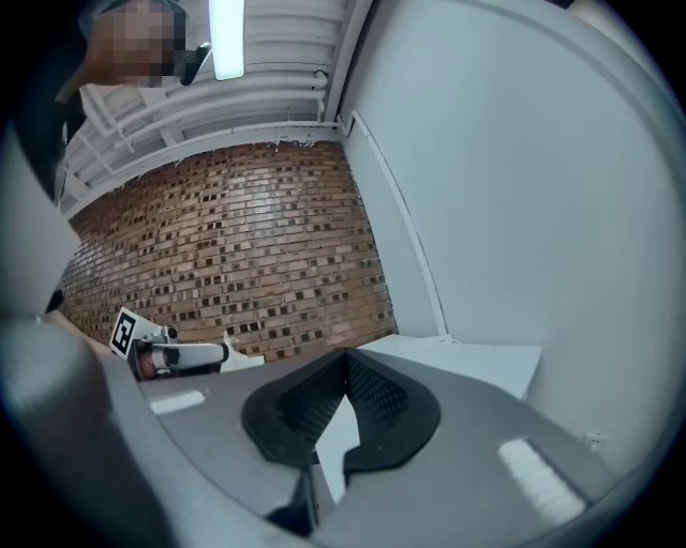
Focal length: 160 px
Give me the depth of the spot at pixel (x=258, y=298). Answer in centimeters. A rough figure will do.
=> Approx. 84 cm
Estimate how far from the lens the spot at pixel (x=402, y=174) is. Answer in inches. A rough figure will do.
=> Approx. 28 in
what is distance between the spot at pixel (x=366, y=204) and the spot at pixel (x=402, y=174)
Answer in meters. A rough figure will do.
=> Approx. 0.44 m
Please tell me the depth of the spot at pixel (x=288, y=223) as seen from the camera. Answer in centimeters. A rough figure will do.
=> Approx. 99 cm
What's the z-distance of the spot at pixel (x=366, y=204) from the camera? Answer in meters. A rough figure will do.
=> Approx. 1.14 m
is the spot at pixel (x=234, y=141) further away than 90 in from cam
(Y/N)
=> N
